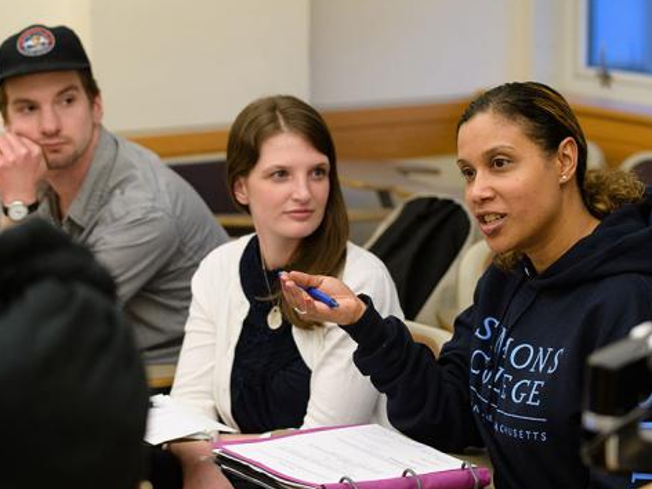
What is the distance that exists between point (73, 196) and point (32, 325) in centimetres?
242

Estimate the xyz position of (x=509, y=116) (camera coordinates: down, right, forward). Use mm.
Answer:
(-213, 305, 2264)

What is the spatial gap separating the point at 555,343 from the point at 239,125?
1033mm

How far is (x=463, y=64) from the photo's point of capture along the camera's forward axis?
19.2 ft

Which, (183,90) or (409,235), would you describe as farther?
(183,90)

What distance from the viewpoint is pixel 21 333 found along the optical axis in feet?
3.39

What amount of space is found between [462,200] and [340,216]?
1028 mm

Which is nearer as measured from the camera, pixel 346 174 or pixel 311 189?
pixel 311 189

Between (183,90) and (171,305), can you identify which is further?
(183,90)

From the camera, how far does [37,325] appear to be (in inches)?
40.9

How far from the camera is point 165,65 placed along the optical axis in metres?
4.98

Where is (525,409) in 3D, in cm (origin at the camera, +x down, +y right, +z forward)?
(26, 32, 218)

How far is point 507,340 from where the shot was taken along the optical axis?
7.56 feet

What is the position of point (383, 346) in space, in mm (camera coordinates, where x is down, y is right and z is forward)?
(178, 100, 2379)

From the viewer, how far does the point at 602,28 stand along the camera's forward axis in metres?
5.76

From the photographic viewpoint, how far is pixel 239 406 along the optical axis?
2.80 m

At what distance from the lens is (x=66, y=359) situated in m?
1.03

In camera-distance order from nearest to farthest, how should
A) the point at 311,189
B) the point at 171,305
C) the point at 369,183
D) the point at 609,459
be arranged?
the point at 609,459 → the point at 311,189 → the point at 171,305 → the point at 369,183

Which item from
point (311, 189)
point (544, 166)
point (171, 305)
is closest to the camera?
point (544, 166)

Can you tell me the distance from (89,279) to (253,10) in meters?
4.06

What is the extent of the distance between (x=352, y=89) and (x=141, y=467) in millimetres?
4595

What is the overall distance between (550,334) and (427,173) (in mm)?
3112

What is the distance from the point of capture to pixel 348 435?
2.38 meters
